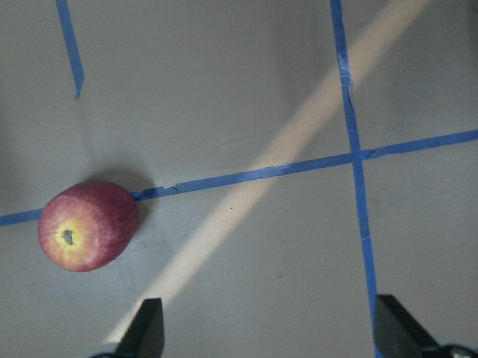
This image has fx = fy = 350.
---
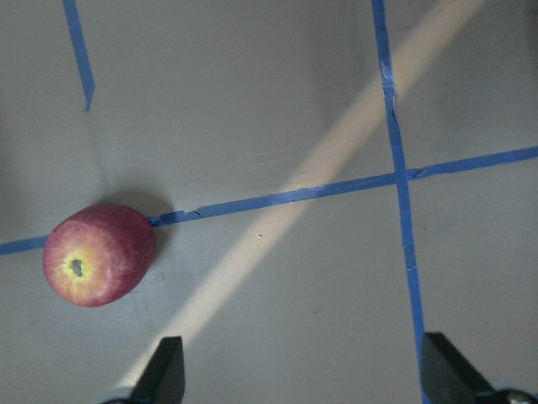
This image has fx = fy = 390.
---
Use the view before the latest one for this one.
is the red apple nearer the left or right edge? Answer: Left.
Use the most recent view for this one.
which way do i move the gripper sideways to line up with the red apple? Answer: Left.
